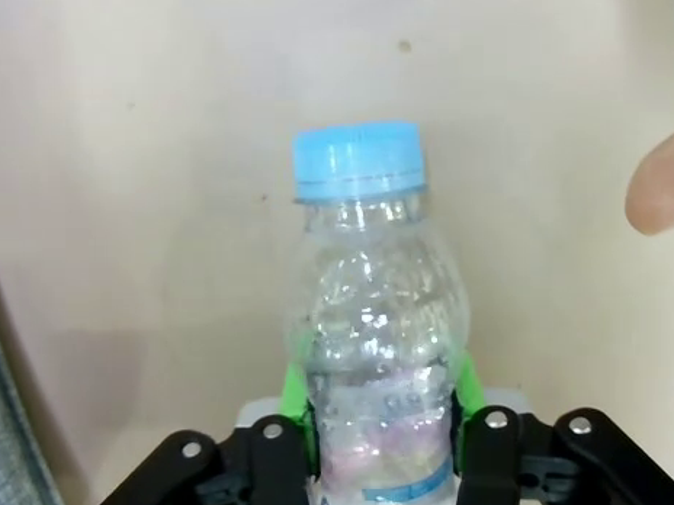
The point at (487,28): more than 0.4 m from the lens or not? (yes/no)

no

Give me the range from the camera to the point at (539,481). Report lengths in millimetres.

99 mm

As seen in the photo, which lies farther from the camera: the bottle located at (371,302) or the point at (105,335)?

the point at (105,335)

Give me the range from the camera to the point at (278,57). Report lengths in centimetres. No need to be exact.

15 cm

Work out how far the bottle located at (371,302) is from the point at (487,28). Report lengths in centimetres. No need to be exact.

9 cm

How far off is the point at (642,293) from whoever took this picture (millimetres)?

158 mm

